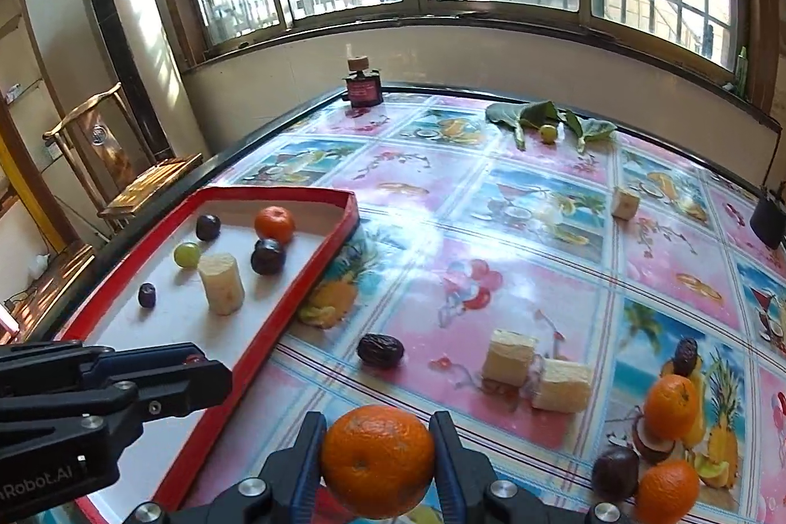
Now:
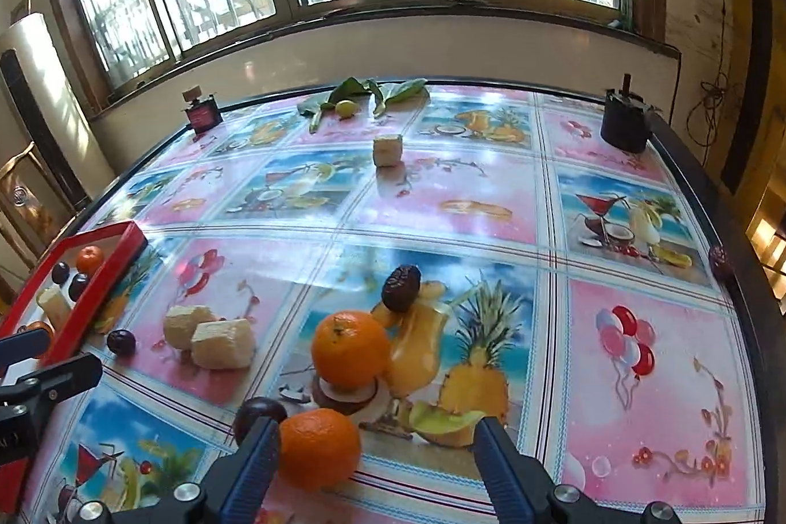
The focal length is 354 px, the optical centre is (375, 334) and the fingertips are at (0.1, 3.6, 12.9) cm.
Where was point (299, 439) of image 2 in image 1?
[675, 488]
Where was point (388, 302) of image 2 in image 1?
[680, 368]
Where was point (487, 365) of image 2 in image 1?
[728, 428]
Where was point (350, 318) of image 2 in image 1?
[688, 385]
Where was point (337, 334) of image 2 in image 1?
[685, 399]
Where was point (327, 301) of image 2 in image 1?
[626, 353]
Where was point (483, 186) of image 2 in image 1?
[697, 263]
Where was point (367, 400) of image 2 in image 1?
[670, 450]
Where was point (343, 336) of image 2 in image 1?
[688, 400]
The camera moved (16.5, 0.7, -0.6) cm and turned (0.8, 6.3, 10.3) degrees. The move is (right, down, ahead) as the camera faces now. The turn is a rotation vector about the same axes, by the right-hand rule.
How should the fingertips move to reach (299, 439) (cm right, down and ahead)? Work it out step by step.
Same point in image 1: (675, 488)
Lens distortion: too large to triangulate
Estimated depth ≈ 12.4 cm
Right of the camera ≈ -2.8 cm
Down from the camera ≈ 3.9 cm
From the fingertips = (right, down, depth) - fingertips = (-2.8, 3.9, 12.4) - (0.1, 3.6, 12.9) = (-2.9, 0.3, -0.5) cm
If I closed now, would that point be between the fingertips? maybe
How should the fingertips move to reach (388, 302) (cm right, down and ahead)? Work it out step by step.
Same point in image 1: (680, 368)
Lens distortion: too large to triangulate
Estimated depth ≈ 18.3 cm
Right of the camera = (x - centre x) × depth / focal length = (388 - 375) × 18.3 / 354 = 0.7 cm
Down from the camera = (y - centre y) × depth / focal length = (302 - 334) × 18.3 / 354 = -1.7 cm
From the fingertips = (right, down, depth) - fingertips = (0.7, -1.7, 18.3) - (0.1, 3.6, 12.9) = (0.6, -5.3, 5.4) cm
If I closed now, would that point be between the fingertips? no
